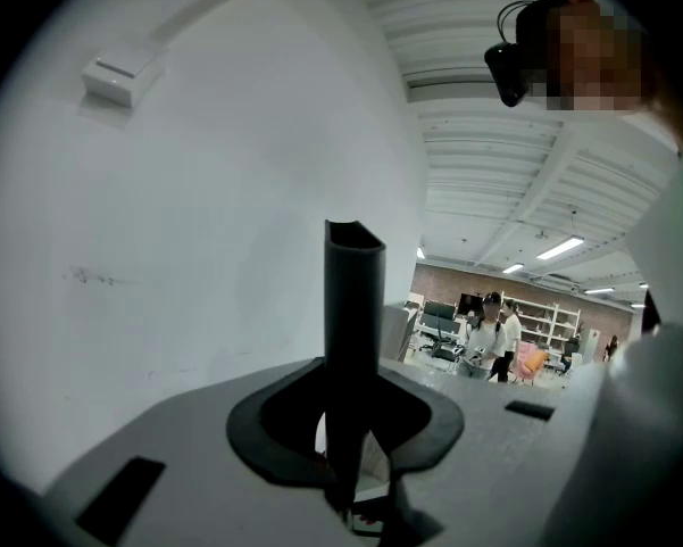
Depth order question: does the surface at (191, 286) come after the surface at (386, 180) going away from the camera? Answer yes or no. no
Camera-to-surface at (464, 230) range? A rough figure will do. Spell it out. three thousand two hundred twenty-one millimetres
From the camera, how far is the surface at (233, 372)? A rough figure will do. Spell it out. two hundred ninety-eight millimetres
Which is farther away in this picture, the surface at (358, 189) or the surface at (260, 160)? the surface at (358, 189)
